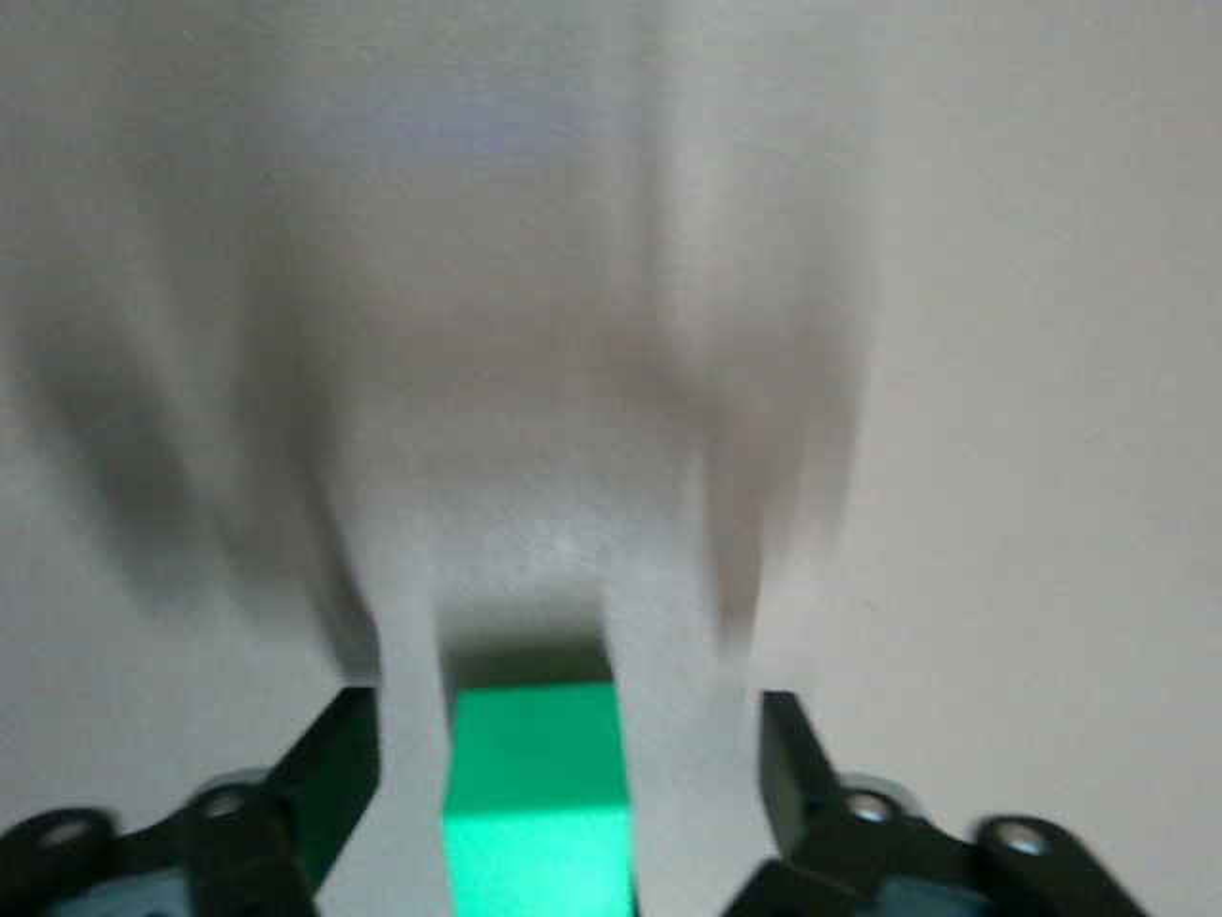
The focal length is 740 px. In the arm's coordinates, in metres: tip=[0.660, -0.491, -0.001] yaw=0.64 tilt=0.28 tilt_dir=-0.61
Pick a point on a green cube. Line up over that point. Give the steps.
Green cube: at (539, 805)
Where the gripper would land: (570, 746)
Gap right in the image ≈ -0.006 m
Gap up in the image ≈ 0.016 m (as if seen from straight overhead; perspective puts the point's pixel below the landing spot)
Image right, in the arm's axes = (cos(yaw), sin(yaw)) = (cos(0.64), sin(0.64)) = (0.802, 0.597)
Image up, in the arm's axes = (-sin(yaw), cos(yaw)) = (-0.597, 0.802)
Move = gap right × image right + gap up × image up = -0.006 × (0.802, 0.597) + 0.016 × (-0.597, 0.802) = (-0.014, 0.009) m
Target = tip + move = (0.660, -0.491) + (-0.014, 0.009) = (0.646, -0.482) m
Length of the move = √((-0.014)² + 0.009²) = 0.017 m
Lined up before moving (within 0.02 m)? 0.017 < 0.02, so yes
